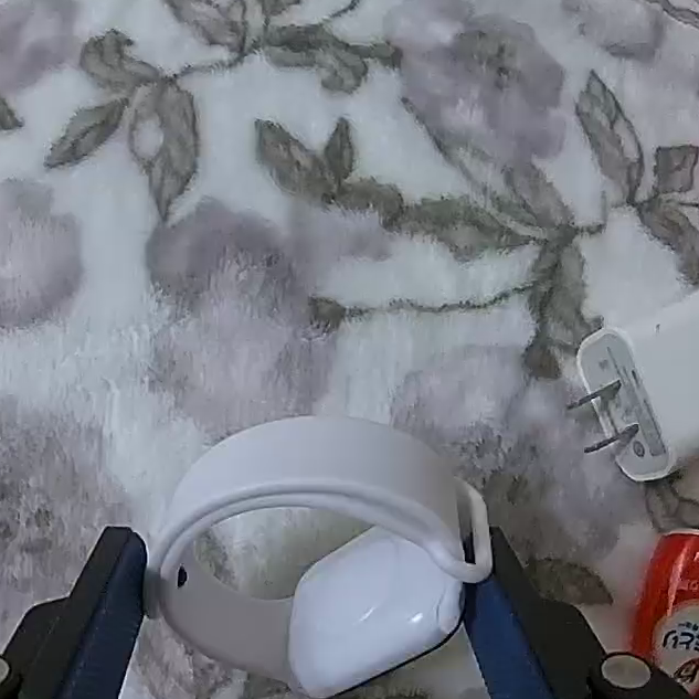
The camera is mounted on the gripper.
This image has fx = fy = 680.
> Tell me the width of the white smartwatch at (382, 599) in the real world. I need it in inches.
2 in
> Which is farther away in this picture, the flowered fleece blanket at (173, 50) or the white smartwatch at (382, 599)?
The flowered fleece blanket
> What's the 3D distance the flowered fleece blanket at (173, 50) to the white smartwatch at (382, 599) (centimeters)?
16 cm
